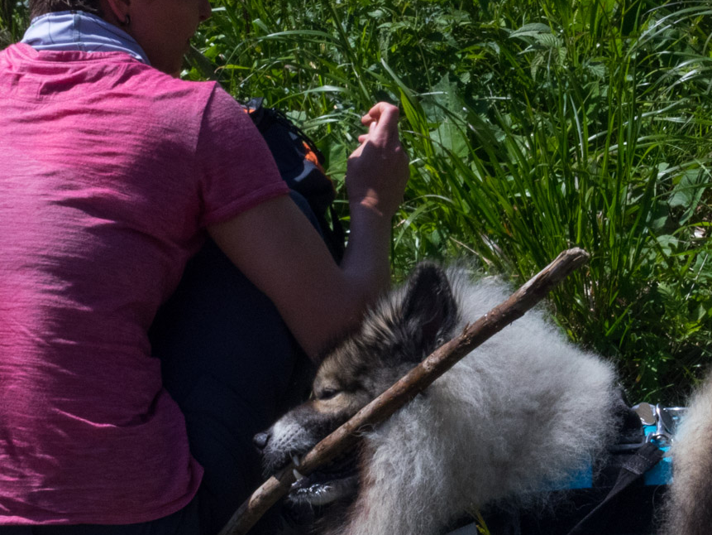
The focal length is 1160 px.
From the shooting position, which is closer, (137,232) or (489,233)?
(137,232)

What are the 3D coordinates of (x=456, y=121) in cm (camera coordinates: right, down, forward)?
(30, -43, 349)

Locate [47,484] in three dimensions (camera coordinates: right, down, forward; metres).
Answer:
(-0.60, 0.42, 2.25)

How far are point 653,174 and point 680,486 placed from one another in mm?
1203

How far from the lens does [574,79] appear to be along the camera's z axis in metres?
3.50

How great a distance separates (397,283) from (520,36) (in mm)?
1010

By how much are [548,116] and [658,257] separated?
0.55 meters

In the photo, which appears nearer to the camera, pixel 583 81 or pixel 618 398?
pixel 618 398

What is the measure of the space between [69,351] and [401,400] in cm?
66

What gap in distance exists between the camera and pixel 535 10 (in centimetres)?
390

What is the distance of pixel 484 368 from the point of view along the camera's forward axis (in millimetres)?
2205

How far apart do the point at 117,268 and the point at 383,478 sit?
666mm

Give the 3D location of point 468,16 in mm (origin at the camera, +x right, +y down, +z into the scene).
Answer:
(373, -827, 3875)

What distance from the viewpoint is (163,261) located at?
2406 mm

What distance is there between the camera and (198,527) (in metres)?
2.41

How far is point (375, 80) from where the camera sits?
12.6ft

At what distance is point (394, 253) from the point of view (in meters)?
3.42

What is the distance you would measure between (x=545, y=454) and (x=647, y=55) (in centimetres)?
185

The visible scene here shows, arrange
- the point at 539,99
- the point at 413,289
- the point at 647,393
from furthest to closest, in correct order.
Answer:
the point at 539,99, the point at 647,393, the point at 413,289

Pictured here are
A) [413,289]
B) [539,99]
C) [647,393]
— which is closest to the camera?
[413,289]

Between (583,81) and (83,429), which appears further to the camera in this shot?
(583,81)

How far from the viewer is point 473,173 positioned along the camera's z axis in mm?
3239

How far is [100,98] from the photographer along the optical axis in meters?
2.34
